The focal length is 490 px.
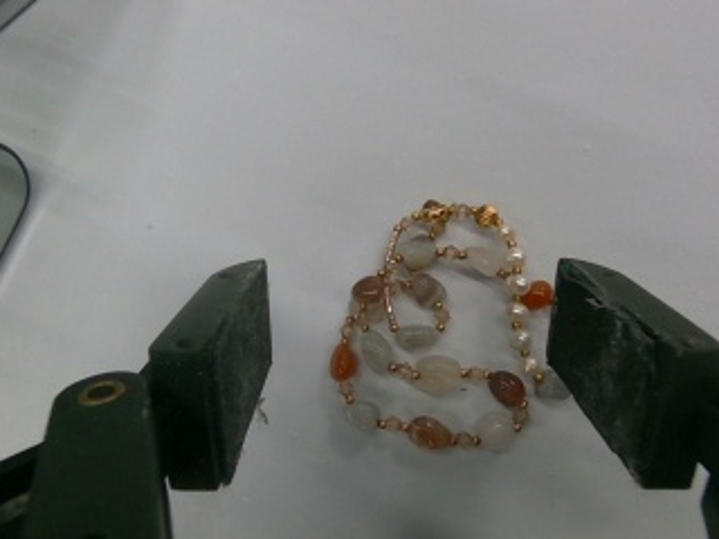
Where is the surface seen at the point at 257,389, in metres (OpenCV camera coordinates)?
(-0.019, 0.023, 0.092)

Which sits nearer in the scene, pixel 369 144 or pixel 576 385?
pixel 576 385

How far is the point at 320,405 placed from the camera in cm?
12.9

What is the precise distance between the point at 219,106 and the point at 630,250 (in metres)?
0.123

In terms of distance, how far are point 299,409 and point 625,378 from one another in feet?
0.270

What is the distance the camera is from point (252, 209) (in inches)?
5.56

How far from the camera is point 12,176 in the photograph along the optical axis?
15.3 cm

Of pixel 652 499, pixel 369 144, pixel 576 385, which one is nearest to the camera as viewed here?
pixel 576 385

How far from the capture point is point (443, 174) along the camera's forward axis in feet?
0.442

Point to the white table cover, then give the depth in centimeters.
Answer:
(571, 111), 13.2 centimeters

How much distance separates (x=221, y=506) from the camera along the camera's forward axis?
0.420 feet

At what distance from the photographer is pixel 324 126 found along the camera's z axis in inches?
5.61

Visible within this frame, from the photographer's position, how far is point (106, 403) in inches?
2.51

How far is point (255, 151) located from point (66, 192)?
0.200ft

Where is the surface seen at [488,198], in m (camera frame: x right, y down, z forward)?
(0.035, -0.019, 0.131)

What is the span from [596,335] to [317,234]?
0.260 feet

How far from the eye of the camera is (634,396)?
0.231 ft

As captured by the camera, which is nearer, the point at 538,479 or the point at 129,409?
the point at 129,409
